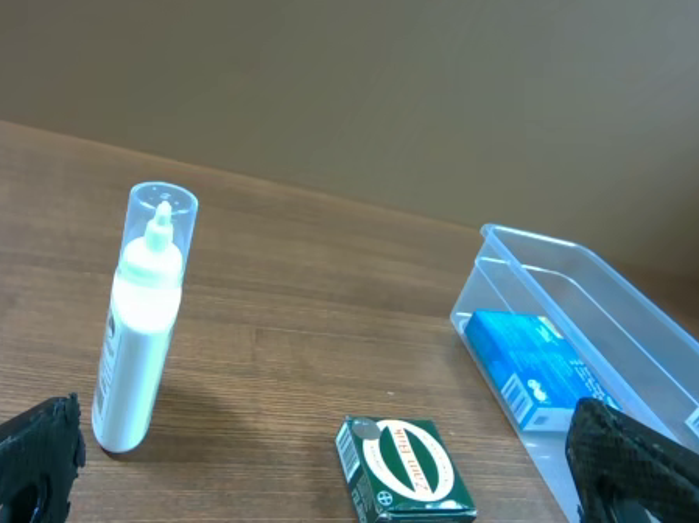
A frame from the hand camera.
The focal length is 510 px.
Input: Going by the photo, to move the green box located at column 397, row 467 to where the bottle is, would you go right or left?
Output: left
Input: In the image, does the green box located at column 397, row 467 appear up or down from the bottle?
Output: down
Input: Going by the photo, to move the bottle to where the container located at column 516, row 271 is, would you go right or left?
Output: right
